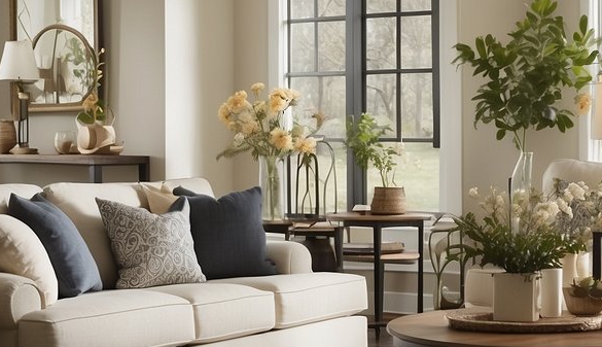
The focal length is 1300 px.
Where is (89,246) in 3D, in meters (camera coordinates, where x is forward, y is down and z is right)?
(5.20, 0.29, -0.84)

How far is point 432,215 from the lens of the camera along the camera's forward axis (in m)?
6.99

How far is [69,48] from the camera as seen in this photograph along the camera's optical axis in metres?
8.27

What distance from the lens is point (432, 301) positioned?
7566 mm

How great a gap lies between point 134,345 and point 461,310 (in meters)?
1.15

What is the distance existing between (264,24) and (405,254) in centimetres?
191

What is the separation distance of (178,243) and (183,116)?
283 cm

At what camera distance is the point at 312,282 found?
5.48 meters

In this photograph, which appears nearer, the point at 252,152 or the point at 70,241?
the point at 70,241

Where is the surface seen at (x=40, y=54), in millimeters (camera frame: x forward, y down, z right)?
(8405, -764, -1661)

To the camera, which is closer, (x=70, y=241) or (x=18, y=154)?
(x=70, y=241)

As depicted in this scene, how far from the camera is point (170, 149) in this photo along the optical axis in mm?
7887

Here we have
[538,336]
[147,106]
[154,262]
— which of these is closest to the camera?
[538,336]

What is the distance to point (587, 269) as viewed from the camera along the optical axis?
4.67 m

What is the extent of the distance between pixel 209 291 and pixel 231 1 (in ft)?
12.4

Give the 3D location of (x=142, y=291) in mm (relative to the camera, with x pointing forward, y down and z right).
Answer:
(4865, 439, -586)

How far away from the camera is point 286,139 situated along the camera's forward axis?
270 inches

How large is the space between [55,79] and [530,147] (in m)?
3.03

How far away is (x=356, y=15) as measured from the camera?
7.99 metres

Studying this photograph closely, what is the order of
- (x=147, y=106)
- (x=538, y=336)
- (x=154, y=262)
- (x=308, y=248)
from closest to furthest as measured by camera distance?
(x=538, y=336), (x=154, y=262), (x=308, y=248), (x=147, y=106)

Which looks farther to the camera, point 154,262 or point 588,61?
point 588,61

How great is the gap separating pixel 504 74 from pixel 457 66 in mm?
276

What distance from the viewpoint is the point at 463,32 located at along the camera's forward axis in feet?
24.3
